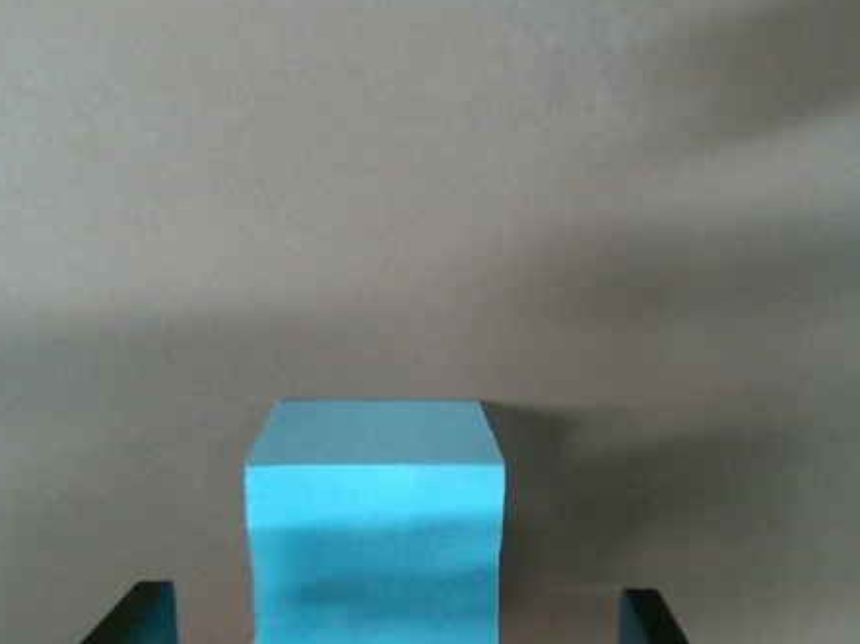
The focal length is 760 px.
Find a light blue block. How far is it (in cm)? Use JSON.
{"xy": [373, 497], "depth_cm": 16.7}
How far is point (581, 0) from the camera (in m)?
0.212
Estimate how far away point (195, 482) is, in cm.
22.8
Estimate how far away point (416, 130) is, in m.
0.214
